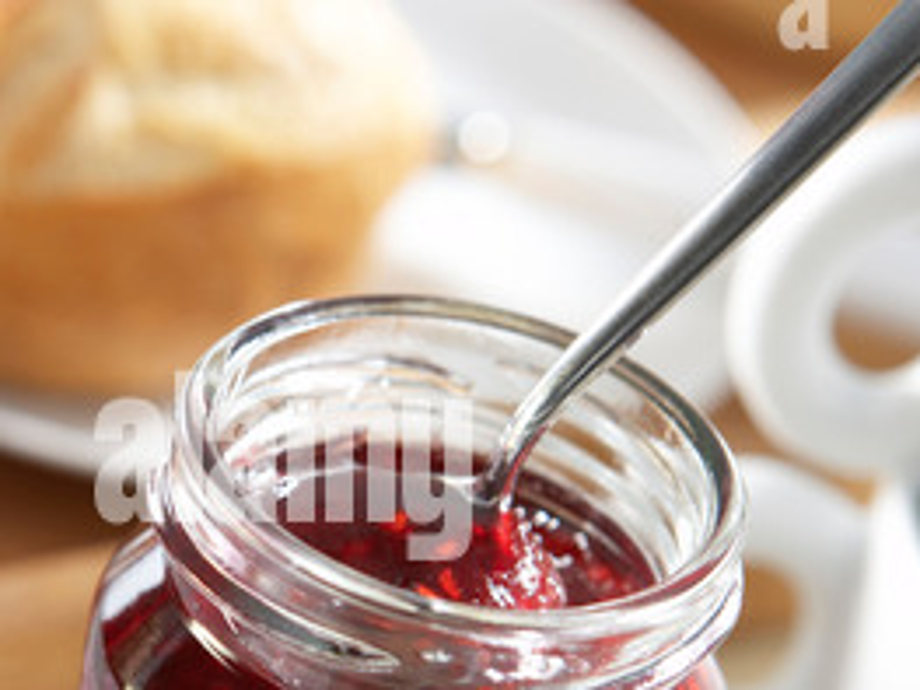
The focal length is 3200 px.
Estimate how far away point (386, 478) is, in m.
0.373
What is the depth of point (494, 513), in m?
0.361
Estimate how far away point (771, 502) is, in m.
0.468
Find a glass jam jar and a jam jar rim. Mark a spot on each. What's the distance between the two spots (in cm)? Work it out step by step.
Glass jam jar: at (404, 677), depth: about 33.7 cm
Jam jar rim: at (421, 604), depth: about 33.0 cm
Gap in the image plane: about 0.8 cm
Depth gap = 33.7 - 33.0 = 0.7 cm
Total distance = sqrt(gap in the image plane^2 + depth gap^2) = sqrt(0.8^2 + 0.7^2) = 1.1 cm
